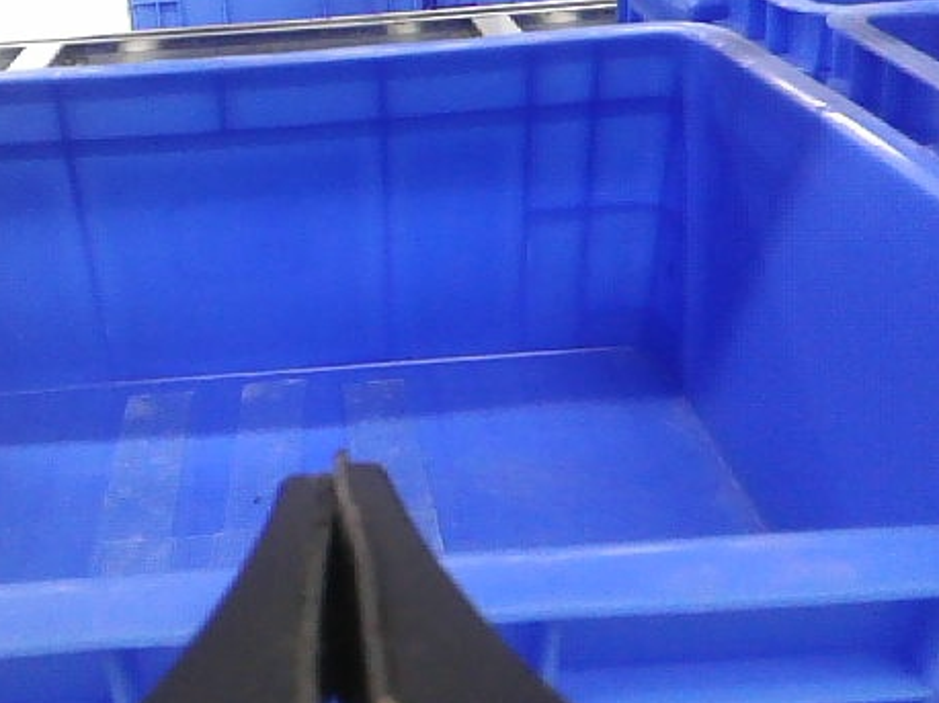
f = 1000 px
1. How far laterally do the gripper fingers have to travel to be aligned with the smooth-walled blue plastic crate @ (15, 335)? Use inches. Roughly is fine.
left by 6 inches
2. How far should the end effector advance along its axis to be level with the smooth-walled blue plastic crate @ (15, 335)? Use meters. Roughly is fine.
about 0.34 meters
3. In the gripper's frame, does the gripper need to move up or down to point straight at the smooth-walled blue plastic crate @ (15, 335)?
down
